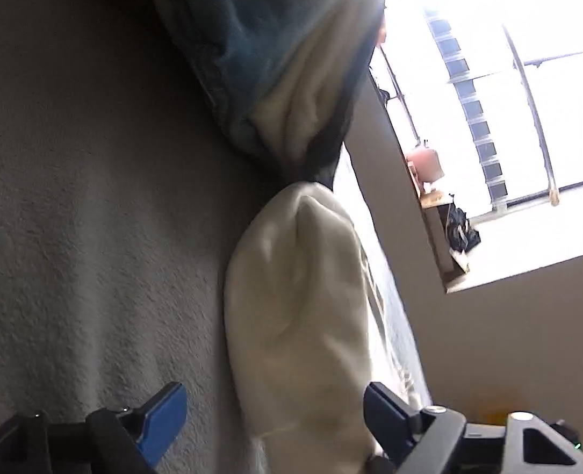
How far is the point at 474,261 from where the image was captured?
189.2 centimetres

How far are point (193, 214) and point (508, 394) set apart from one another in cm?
208.9

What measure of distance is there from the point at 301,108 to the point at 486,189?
2.314 m

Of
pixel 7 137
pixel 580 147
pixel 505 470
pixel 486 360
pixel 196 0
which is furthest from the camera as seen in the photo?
pixel 580 147

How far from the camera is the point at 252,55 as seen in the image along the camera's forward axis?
0.228 meters

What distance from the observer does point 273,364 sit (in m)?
0.194

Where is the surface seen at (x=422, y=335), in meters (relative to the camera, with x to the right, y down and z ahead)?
(0.622, 0.446, 1.778)

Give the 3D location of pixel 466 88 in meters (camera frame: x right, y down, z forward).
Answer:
(1.043, -0.923, 2.144)

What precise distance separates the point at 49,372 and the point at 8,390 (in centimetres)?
1.7

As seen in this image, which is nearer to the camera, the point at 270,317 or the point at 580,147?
the point at 270,317

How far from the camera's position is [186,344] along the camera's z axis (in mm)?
175

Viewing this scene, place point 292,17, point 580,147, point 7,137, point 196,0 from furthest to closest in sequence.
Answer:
point 580,147
point 292,17
point 196,0
point 7,137

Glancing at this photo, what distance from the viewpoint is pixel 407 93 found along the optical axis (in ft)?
7.268

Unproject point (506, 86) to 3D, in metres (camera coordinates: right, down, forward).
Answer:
(1.304, -0.959, 2.080)

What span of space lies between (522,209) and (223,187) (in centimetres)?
247.3

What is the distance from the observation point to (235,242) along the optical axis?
0.255m

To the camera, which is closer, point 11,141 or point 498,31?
point 11,141

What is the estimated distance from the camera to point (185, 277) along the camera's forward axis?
193 millimetres

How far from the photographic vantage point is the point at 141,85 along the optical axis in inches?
8.30

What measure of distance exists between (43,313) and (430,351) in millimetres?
1908

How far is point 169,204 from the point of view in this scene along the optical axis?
7.92 inches

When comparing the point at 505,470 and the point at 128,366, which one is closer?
the point at 505,470

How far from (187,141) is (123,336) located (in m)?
0.138
